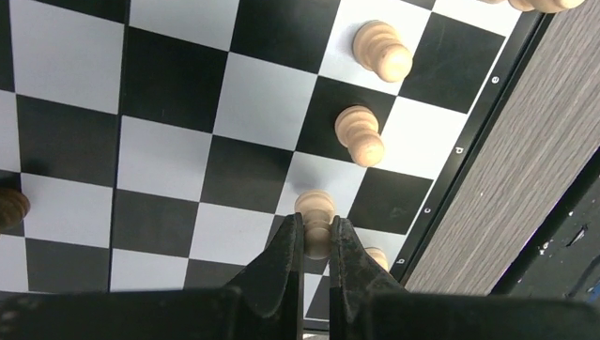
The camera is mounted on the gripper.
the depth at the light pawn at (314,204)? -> Approx. 6.0 inches
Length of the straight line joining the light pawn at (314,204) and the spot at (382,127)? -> Approx. 1.6 inches
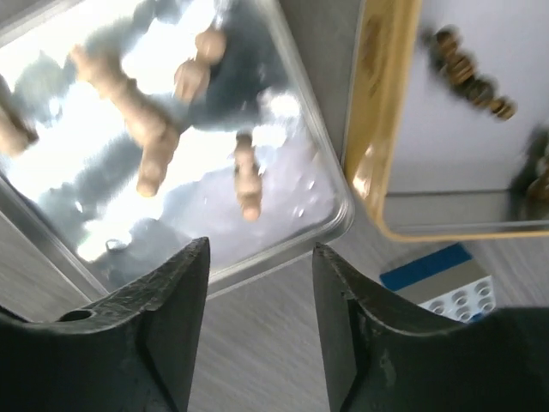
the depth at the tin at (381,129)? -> Approx. 6.8 inches
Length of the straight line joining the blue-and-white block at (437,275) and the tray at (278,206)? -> Approx. 4.9 inches
